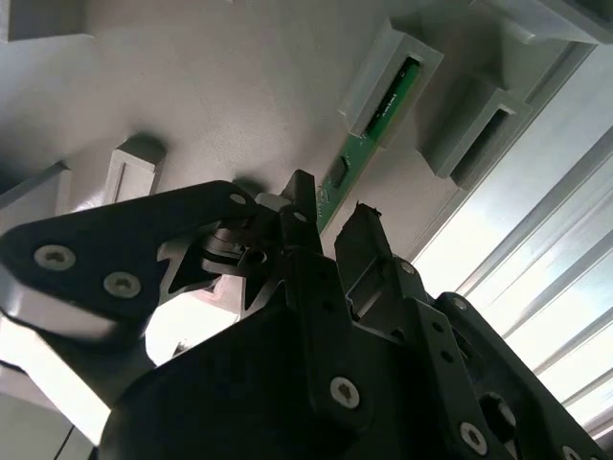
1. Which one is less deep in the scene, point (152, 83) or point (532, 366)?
Pretty sure it's point (152, 83).
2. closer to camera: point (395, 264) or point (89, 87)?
Closer: point (395, 264)
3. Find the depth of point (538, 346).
I'd estimate 221 millimeters.
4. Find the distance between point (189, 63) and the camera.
That's 143 millimeters.
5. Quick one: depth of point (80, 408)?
I'd say 65 millimeters.
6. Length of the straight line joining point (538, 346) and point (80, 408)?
That's roughly 239 millimeters.
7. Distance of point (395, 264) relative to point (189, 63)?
It's about 106 millimeters.
